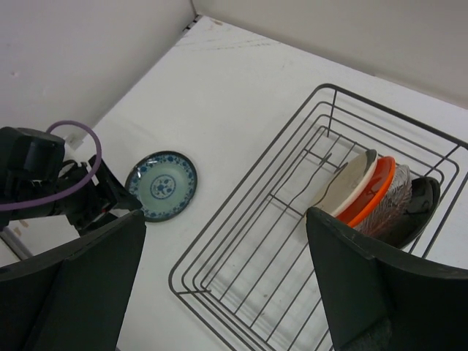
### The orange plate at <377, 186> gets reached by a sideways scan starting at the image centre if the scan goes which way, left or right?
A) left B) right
B

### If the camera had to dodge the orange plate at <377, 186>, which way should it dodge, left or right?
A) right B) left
B

